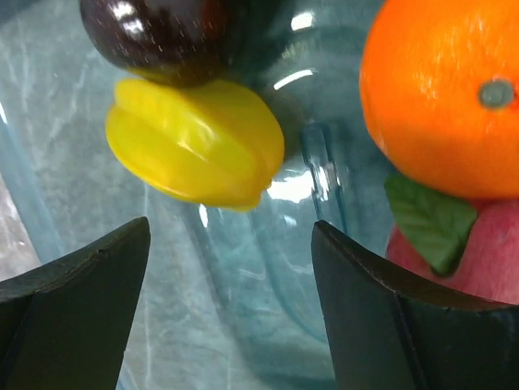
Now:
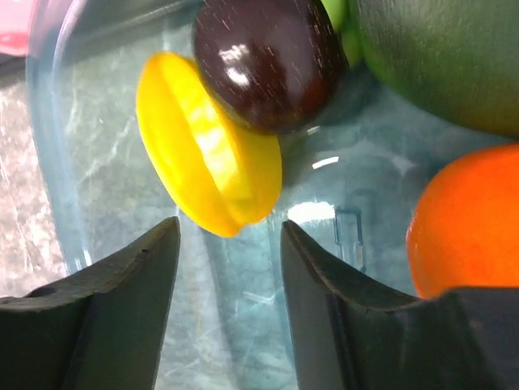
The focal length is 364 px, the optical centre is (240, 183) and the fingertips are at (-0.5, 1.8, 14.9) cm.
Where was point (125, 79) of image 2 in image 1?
[71, 24]
